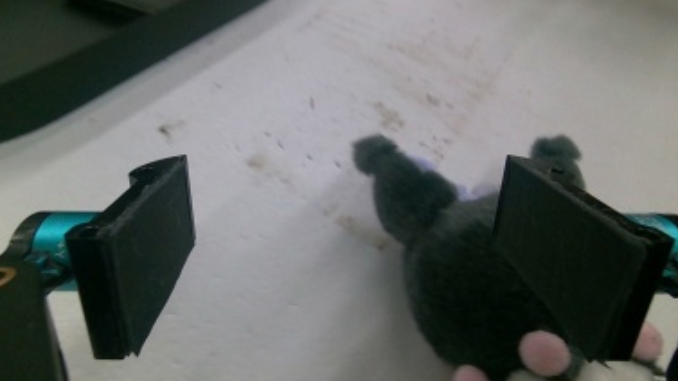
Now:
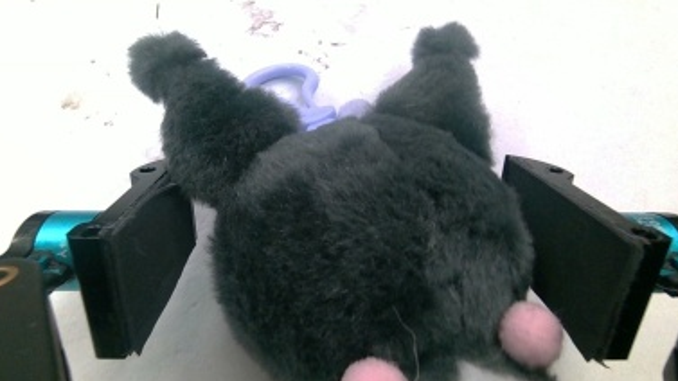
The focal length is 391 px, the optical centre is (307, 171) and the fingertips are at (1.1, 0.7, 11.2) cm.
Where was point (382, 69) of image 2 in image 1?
[483, 161]
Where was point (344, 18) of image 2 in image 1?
[450, 123]
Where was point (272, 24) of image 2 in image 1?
[398, 122]
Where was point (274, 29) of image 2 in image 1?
[400, 126]
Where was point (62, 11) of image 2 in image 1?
[240, 96]
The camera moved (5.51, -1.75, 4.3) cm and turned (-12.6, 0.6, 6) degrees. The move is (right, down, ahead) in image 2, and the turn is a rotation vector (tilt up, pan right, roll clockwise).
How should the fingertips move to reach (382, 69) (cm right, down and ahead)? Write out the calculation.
In image 1: (483, 161)
Lens distortion: small
With the camera's turn undone = (483, 161) rotated by (12.6, -0.6, -6) degrees = (478, 54)
Disparity in x = 478 - 382 = 96 px
Pixels from centre = 478 - 307 = 171 px
Depth = (focal length * move right - pixels from centre * move ahead) / disparity = (391 * 5.51 - 171 * 4.3) / 96 = (2154.41 - 735.3) / 96 = 1419.11 / 96 = 14.8 cm
Right of the camera = (x - centre x) * depth / focal length = (382 - 307) * 14.8 / 391 = 2.8 cm
Down from the camera = (y - centre y) * depth / focal length = (69 - 171) * 14.8 / 391 = -3.9 cm
From the fingertips = (right, down, depth) - fingertips = (2.8, -3.9, 14.8) - (1.1, 0.7, 11.2) = (1.7, -4.6, 3.6) cm
Between the fingers? no
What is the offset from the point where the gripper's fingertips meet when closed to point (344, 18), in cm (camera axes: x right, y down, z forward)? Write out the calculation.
In image 1: (450, 123)
Lens distortion: small
With the camera's turn undone = (450, 123) rotated by (12.6, -0.6, -6) degrees = (443, 17)
Disparity in x = 443 - 344 = 99 px
Pixels from centre = 443 - 307 = 136 px
Depth = (focal length * move right - pixels from centre * move ahead) / disparity = (391 * 5.51 - 136 * 4.3) / 99 = (2154.41 - 584.8) / 99 = 1569.61 / 99 = 15.9 cm
Right of the camera = (x - centre x) * depth / focal length = (344 - 307) * 15.9 / 391 = 1.5 cm
Down from the camera = (y - centre y) * depth / focal length = (18 - 171) * 15.9 / 391 = -6.2 cm
From the fingertips = (right, down, depth) - fingertips = (1.5, -6.2, 15.9) - (1.1, 0.7, 11.2) = (0.4, -6.9, 4.7) cm
Between the fingers? no
